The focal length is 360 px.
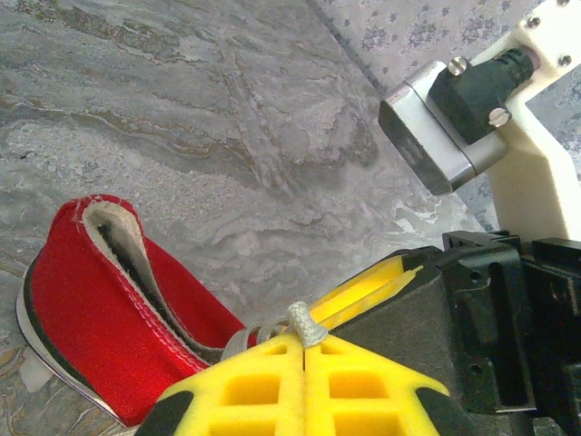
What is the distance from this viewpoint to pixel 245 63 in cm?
38.0

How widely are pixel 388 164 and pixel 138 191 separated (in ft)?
1.133

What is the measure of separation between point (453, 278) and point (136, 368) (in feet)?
0.366

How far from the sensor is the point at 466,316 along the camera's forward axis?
0.100 meters

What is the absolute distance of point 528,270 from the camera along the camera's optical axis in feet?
0.336

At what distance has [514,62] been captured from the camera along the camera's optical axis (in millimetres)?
110

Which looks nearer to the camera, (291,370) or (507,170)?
(291,370)

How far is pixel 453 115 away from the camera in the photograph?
0.111 meters

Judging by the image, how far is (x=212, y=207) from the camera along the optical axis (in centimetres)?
25.2

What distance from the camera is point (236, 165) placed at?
28.9 cm

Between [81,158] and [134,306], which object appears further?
[81,158]

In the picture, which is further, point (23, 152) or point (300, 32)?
point (300, 32)

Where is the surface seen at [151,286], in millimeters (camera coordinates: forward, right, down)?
(140, -57, 27)

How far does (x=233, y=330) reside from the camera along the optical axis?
173 millimetres

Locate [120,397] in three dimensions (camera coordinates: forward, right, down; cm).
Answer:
(12.8, -6.4, 6.5)

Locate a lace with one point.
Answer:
[308, 325]

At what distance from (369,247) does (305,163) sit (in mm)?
103

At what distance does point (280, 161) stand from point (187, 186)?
0.108 meters
